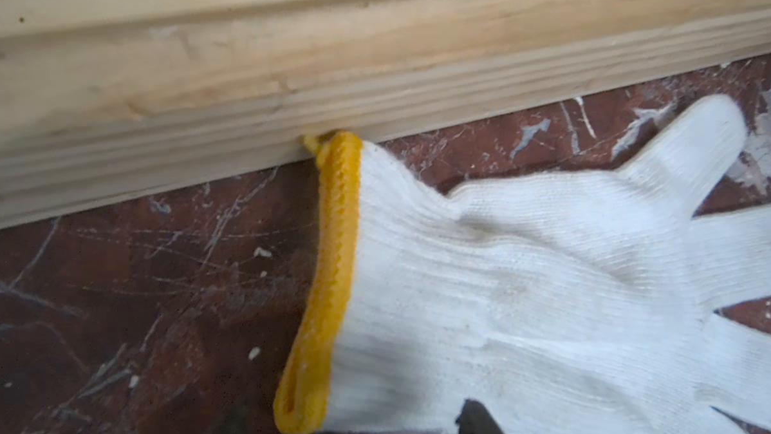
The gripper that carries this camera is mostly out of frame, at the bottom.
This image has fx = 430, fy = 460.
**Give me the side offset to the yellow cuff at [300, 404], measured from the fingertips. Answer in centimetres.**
1.3 centimetres left.

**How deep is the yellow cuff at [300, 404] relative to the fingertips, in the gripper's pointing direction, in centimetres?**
0.8 centimetres.

